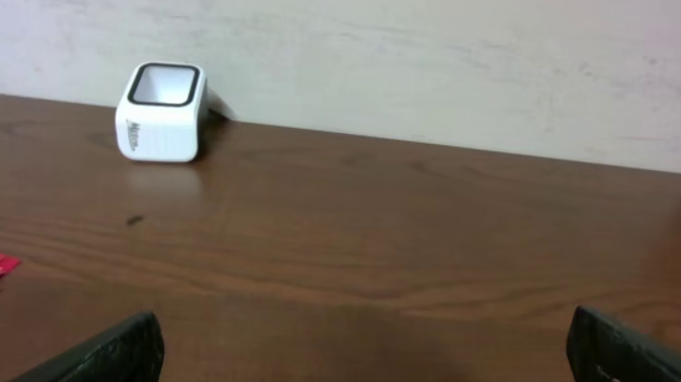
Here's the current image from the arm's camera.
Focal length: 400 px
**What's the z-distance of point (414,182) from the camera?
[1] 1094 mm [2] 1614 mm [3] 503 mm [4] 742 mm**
3

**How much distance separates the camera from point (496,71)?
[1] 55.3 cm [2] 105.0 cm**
1

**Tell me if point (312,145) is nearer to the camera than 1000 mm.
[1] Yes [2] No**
1

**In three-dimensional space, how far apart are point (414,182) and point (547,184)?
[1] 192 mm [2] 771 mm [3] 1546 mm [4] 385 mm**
1

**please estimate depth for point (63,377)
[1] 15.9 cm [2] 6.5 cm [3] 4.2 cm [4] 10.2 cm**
2

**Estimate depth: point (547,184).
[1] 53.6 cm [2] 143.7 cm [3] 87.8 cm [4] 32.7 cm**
1

